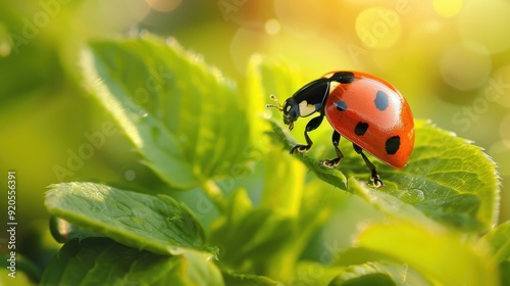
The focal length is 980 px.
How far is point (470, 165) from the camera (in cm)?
4.6
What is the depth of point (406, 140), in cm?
5.1
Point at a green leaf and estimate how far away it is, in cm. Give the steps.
Pixel: (424, 177)
Endpoints: (273, 134), (498, 193)
Size in pixels = sqrt((498 - 273)**2 + (193 - 134)**2) = 233 px
Actual size ~ 1.1 cm
Distance from the camera = focal length * actual size / size in pixels = 980 * 1.1 / 233 = 4.6 cm
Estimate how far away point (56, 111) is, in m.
0.070
